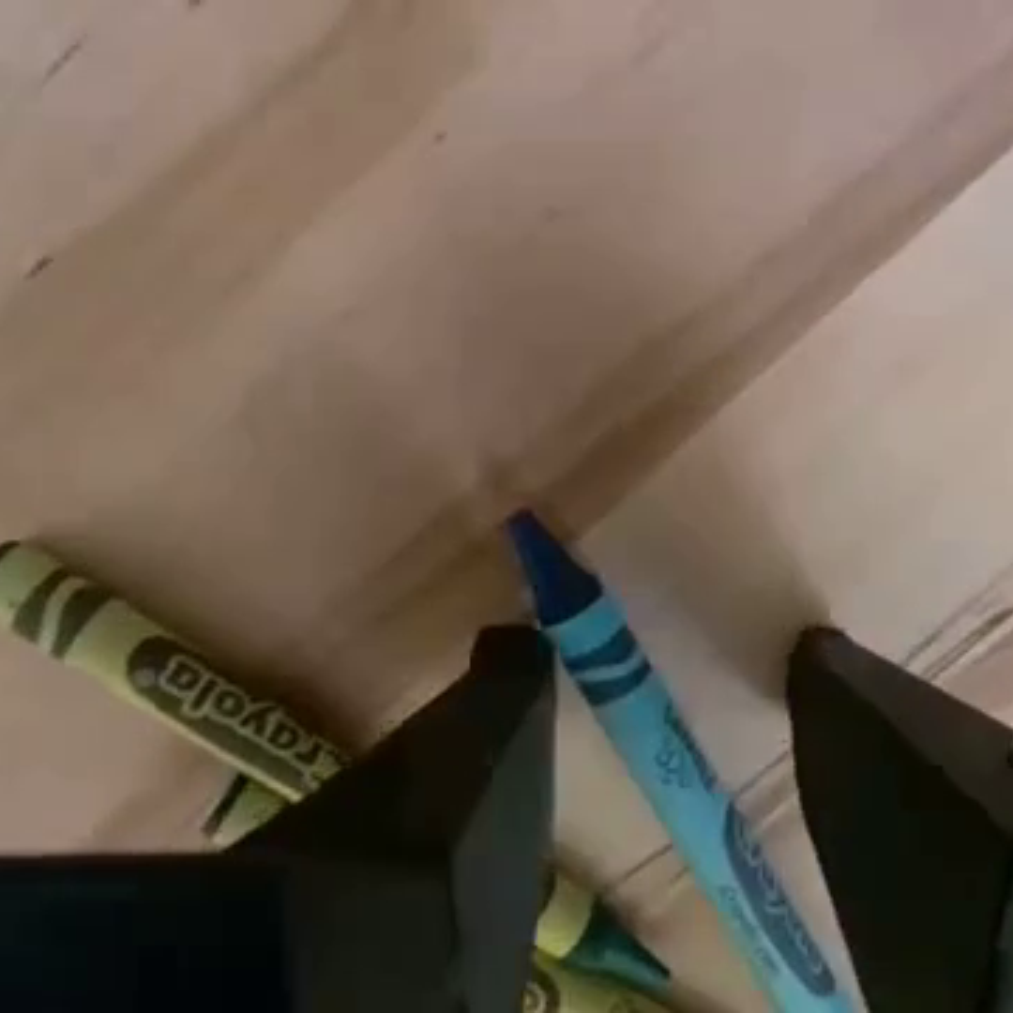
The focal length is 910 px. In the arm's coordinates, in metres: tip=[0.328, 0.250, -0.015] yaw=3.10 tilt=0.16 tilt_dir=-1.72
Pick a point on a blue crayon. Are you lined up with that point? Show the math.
Blue crayon: at (654, 741)
Spot straight below the gripper: (686, 663)
Error right in the image ≈ -0.005 m
Error up in the image ≈ -0.006 m
Image right, in the arm's axes = (cos(yaw), sin(yaw)) = (cos(3.10), sin(3.10)) = (-0.999, 0.042)
Image up, in the arm's axes = (-sin(yaw), cos(yaw)) = (-0.042, -0.999)
Move = error right × image right + error up × image up = -0.005 × (-0.999, 0.042) + (-0.006) × (-0.042, -0.999) = (0.005, 0.006) m
Target = tip + move = (0.328, 0.250) + (0.005, 0.006) = (0.333, 0.256) m
Length of the move = √(0.005² + 0.006²) = 0.008 m
Lined up (within 0.02 m)? 0.008 < 0.02, so yes
